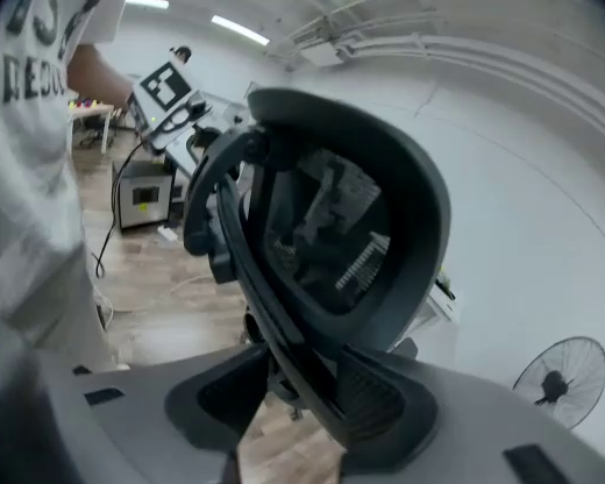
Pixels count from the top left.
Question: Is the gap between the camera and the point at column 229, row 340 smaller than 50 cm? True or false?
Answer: False

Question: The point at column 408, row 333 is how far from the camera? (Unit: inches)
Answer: The camera is 58.7 in from the point at column 408, row 333.

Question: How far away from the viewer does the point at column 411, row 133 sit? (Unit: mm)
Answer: It's about 1676 mm away.

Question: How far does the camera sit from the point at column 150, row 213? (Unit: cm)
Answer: 113.4 cm or so.

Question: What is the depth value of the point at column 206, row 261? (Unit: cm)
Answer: About 125.8 cm from the camera.

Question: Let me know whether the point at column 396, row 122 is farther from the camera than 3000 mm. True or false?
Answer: False

